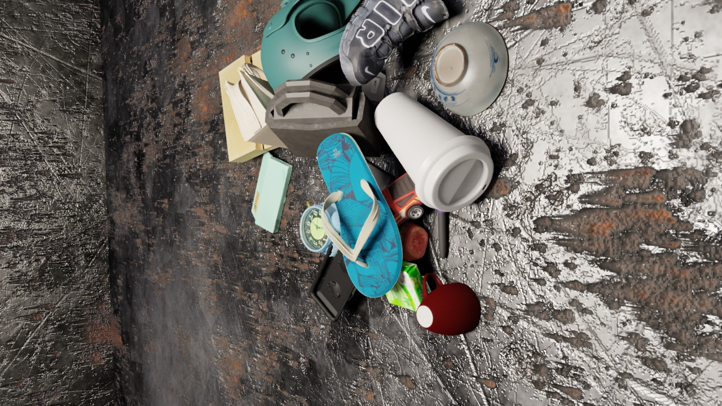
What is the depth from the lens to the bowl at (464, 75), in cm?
83.0
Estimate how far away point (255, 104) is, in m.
1.067
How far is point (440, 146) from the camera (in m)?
0.790
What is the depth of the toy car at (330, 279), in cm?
105.8
